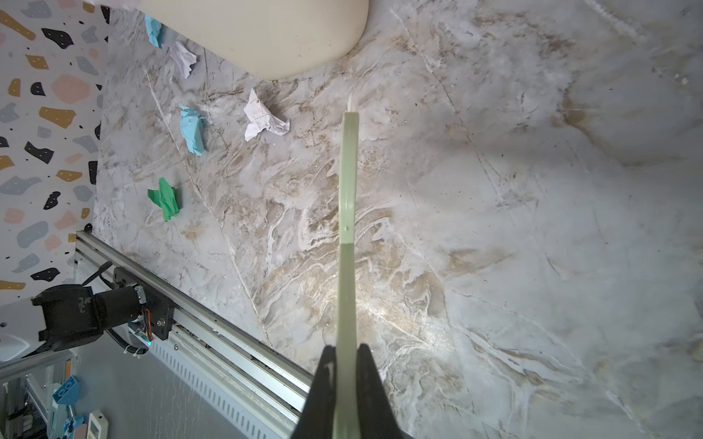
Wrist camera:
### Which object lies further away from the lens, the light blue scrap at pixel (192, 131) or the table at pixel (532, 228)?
Comparing the table at pixel (532, 228) and the light blue scrap at pixel (192, 131), the more distant object is the light blue scrap.

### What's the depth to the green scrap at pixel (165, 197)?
The z-distance from the camera to the green scrap at pixel (165, 197) is 42.2 cm.

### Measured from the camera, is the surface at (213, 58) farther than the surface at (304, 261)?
yes

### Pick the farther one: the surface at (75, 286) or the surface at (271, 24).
When the surface at (75, 286) and the surface at (271, 24) are compared by camera distance, the farther is the surface at (75, 286).

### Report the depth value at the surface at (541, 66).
From where the picture was taken, the surface at (541, 66) is about 21.6 cm away.

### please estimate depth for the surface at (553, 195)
The camera is separated from the surface at (553, 195) by 21.4 cm.

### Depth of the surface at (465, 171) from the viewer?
In camera coordinates, the surface at (465, 171) has a depth of 24.3 cm.

